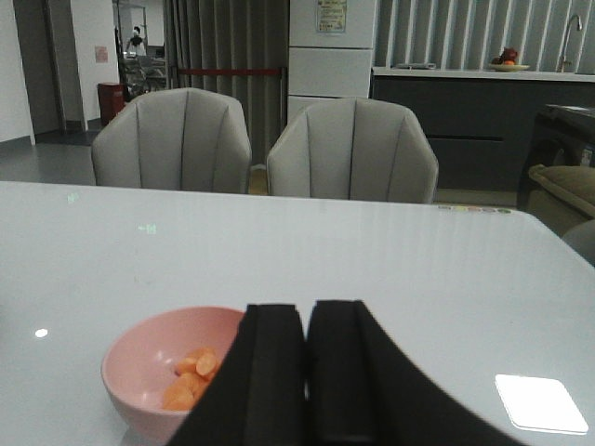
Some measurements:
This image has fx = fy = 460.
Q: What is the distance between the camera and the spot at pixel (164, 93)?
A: Around 1452mm
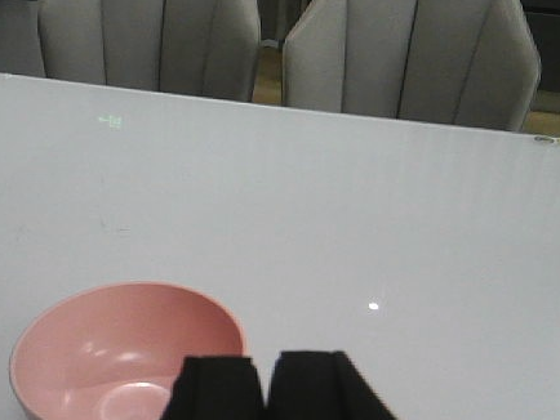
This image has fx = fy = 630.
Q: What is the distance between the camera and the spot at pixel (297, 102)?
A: Around 1271mm
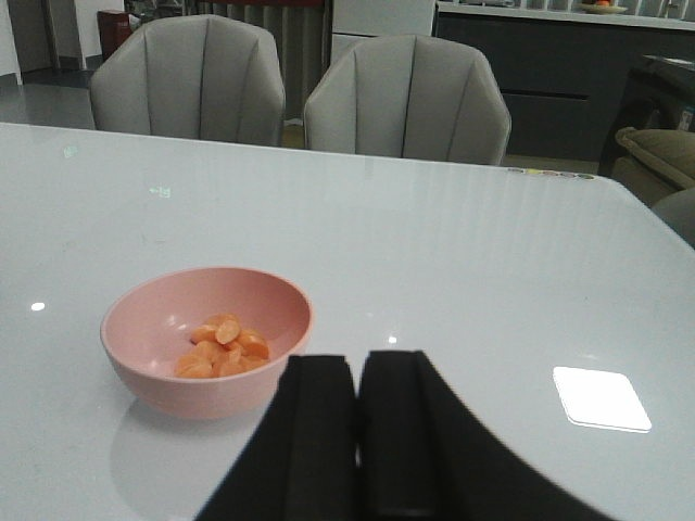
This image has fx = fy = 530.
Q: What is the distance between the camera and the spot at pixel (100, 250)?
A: Around 554mm
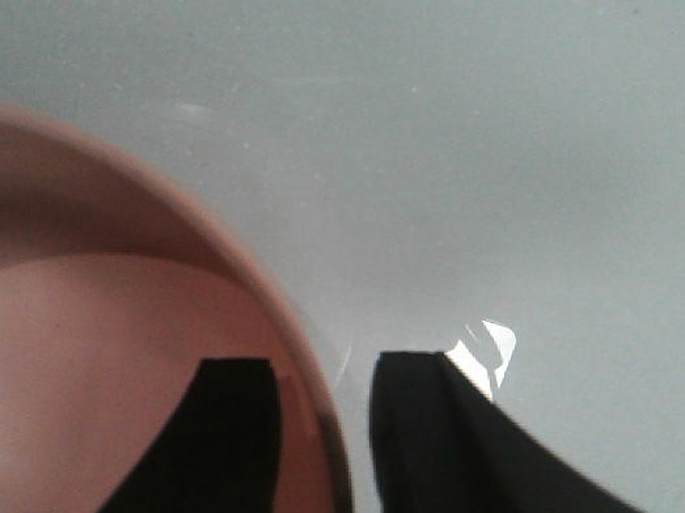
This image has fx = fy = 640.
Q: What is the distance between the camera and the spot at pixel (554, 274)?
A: Around 157mm
